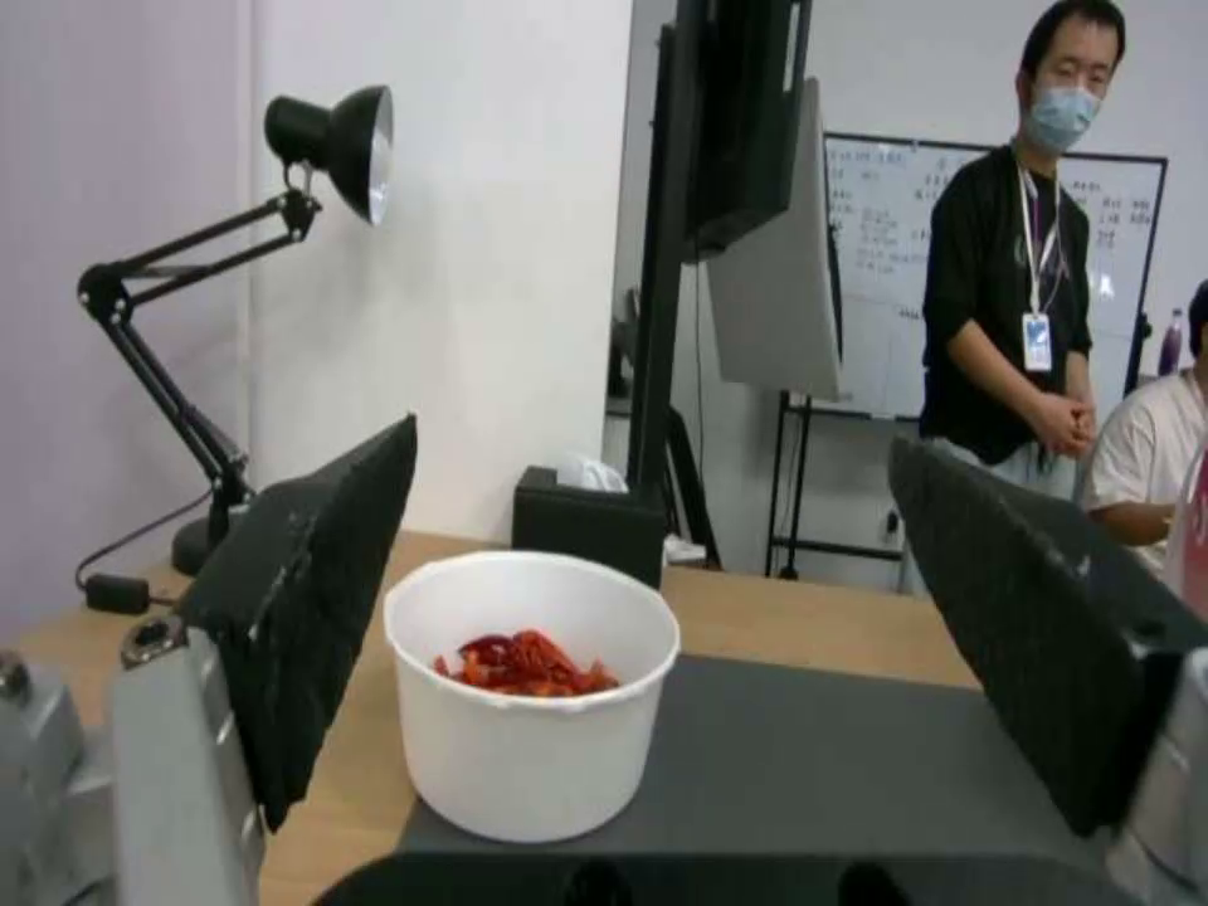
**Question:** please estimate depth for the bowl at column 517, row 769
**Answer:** Somewhere near 15.4 inches.

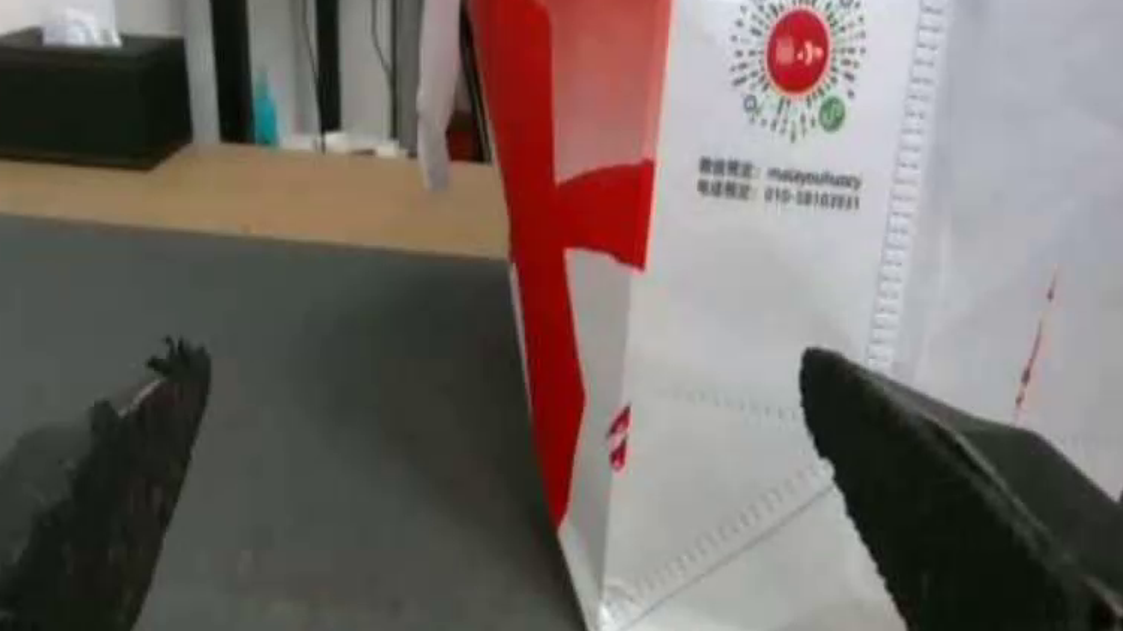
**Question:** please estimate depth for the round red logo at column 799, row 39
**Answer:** Somewhere near 9.9 inches.

